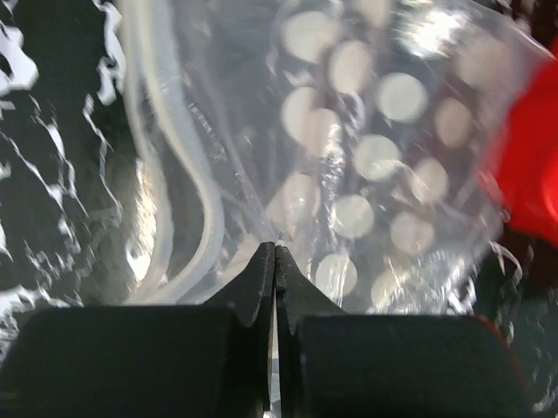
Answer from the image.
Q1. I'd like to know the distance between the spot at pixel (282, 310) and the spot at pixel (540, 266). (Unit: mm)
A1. 260 mm

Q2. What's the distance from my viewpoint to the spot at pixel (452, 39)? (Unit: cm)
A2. 21.7 cm

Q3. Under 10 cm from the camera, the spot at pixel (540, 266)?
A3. No

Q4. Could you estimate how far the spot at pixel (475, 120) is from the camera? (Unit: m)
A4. 0.228 m

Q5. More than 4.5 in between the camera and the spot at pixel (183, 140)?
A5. Yes

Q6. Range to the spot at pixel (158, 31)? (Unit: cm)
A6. 19.2 cm

